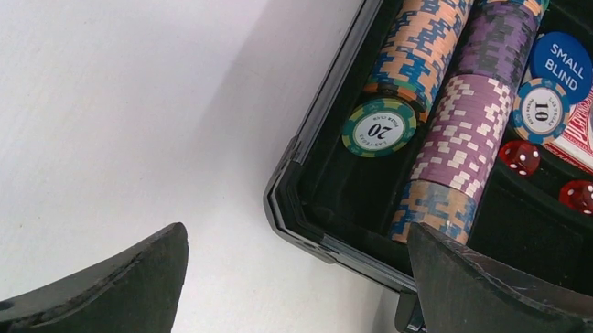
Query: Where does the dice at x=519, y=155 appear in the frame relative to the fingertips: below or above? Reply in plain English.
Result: The dice at x=519, y=155 appears above the fingertips in the frame.
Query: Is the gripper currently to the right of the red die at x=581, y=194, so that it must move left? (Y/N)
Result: N.
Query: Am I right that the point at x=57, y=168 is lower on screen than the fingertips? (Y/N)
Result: N.
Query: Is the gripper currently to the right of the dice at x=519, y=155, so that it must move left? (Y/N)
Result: N.
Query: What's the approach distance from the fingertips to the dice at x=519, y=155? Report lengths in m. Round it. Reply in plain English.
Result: The remaining forward travel before the fingers are even with the dice at x=519, y=155 is 0.08 m.
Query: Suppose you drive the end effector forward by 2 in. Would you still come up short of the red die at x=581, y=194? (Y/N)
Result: Y.
